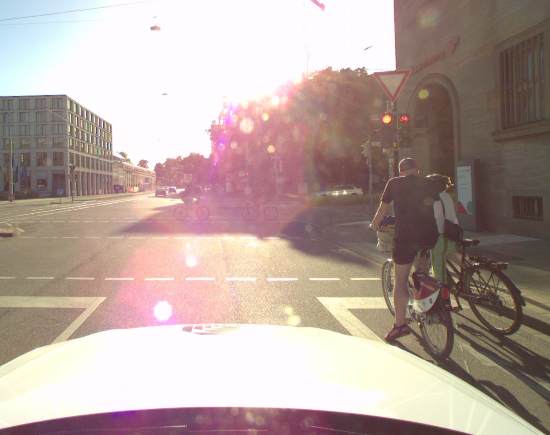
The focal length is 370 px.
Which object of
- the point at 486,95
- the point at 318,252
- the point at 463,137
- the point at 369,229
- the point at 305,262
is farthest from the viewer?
the point at 463,137

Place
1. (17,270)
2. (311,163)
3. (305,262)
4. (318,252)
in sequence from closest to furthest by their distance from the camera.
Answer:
(17,270), (305,262), (318,252), (311,163)

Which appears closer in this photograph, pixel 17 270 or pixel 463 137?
pixel 17 270

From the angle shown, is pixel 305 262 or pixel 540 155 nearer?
pixel 305 262

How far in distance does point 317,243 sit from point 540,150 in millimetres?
5400

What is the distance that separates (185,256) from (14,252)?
13.7ft

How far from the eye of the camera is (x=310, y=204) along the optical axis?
1006 inches

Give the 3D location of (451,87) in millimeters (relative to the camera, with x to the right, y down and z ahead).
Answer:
(5215, -3960, 12100)

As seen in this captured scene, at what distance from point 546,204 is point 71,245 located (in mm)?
11322

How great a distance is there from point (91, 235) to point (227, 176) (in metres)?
55.4

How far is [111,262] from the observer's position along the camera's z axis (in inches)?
283

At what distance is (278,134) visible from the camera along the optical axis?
43097 millimetres

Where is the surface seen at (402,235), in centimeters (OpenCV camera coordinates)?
(120, 16, 394)

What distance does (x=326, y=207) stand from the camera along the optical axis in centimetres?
2377

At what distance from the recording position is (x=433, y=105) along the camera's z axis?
581 inches

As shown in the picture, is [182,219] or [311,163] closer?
[182,219]

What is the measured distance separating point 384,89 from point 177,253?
6.05 meters

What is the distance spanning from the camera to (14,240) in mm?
9564

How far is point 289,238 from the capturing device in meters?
11.5

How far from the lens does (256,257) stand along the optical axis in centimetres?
834

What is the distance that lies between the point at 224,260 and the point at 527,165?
7457mm

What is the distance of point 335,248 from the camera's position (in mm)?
9854

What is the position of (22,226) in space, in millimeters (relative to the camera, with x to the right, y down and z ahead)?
(-10055, 437, 12995)
